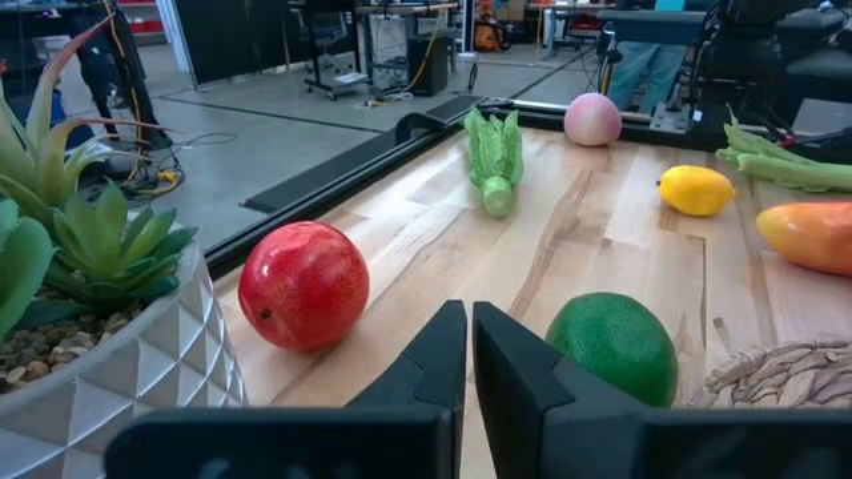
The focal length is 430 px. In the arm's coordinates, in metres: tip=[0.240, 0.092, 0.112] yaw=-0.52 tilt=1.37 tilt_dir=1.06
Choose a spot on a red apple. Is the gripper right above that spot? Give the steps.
Red apple: at (306, 277)
Going straight down, the gripper lands: below the picture
Gap right in the picture ≈ -0.085 m
Gap up in the picture ≈ 0.122 m
Picture right, in the arm's axes = (cos(yaw), sin(yaw)) = (cos(-0.52), sin(-0.52)) = (0.868, -0.497)
Picture up, in the arm's axes = (-sin(yaw), cos(yaw)) = (0.497, 0.868)
Move = gap right · picture right + gap up · picture up = -0.085 · (0.868, -0.497) + 0.122 · (0.497, 0.868) = (-0.013, 0.148) m
Goal = tip + move = (0.240, 0.092) + (-0.013, 0.148) = (0.227, 0.240) m
Length of the move = √((-0.013)² + 0.148²) = 0.149 m
Lined up (within 0.02 m)? 0.149 ≥ 0.02, so no
